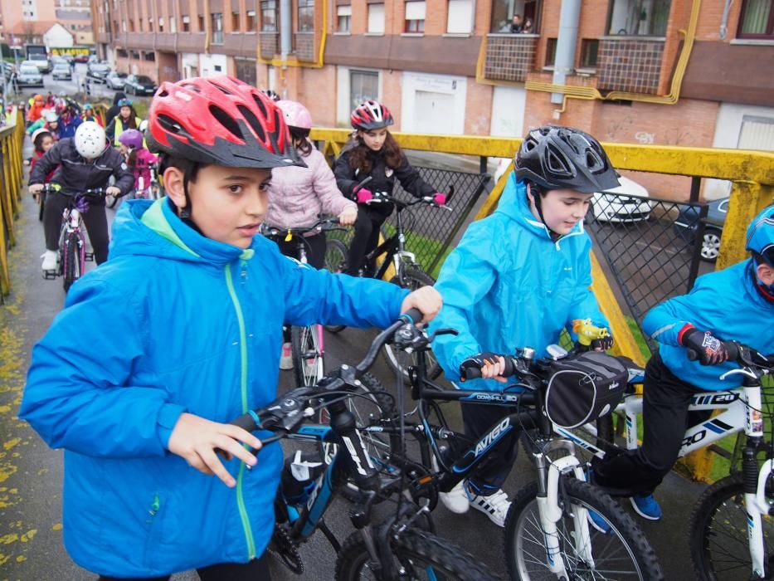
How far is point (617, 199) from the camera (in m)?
3.705
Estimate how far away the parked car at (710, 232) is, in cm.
350.2
